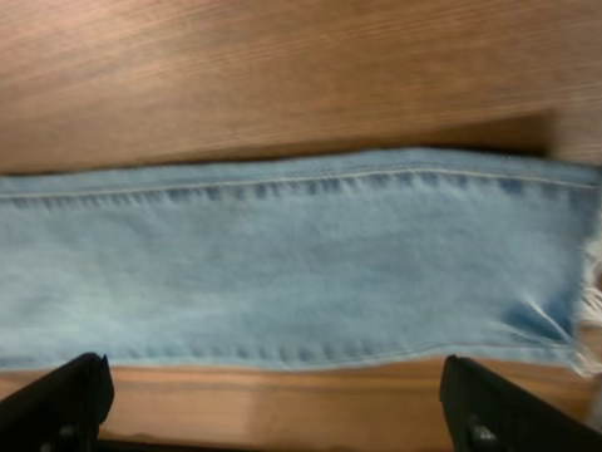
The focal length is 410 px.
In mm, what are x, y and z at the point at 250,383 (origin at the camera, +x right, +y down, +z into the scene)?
(-40, 122, 314)

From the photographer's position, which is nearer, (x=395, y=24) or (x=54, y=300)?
(x=395, y=24)

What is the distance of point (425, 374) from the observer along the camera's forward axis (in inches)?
10.81

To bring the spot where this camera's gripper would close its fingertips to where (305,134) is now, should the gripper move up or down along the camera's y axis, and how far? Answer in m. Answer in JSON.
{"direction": "up", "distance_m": 0.079}

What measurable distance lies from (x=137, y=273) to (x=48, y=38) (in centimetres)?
14.8

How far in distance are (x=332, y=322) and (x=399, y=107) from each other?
0.460ft

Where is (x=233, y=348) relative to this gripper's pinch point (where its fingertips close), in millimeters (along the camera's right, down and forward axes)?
(-43, 55, 200)

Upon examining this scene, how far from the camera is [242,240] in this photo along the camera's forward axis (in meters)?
0.24

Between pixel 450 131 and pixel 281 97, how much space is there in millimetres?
79

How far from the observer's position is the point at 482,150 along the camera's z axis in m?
0.19

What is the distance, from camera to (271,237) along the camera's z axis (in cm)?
23.7

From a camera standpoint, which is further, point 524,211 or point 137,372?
point 137,372

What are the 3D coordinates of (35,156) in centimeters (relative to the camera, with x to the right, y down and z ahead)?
(-16.0, -4.2, 23.4)

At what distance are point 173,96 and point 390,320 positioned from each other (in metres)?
0.18

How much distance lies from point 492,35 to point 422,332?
167mm

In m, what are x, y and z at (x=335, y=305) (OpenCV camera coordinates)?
(0.021, 0.050, 0.255)

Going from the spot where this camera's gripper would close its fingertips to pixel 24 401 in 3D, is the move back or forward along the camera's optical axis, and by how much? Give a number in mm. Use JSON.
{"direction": "back", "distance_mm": 30}

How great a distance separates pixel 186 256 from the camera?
25.6cm

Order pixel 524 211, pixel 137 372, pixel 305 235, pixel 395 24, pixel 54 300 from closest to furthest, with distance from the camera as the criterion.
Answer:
pixel 395 24
pixel 524 211
pixel 305 235
pixel 54 300
pixel 137 372

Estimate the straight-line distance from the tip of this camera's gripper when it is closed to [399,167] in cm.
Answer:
13.5

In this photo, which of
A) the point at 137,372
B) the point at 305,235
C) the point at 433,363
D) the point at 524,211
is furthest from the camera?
the point at 137,372

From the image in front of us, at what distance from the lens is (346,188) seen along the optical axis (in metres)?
0.21

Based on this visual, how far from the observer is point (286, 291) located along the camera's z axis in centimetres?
25.7

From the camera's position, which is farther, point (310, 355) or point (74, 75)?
point (310, 355)

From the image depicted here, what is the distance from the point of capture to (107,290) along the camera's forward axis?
0.29 m

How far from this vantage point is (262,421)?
0.34 meters

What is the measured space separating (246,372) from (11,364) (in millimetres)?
242
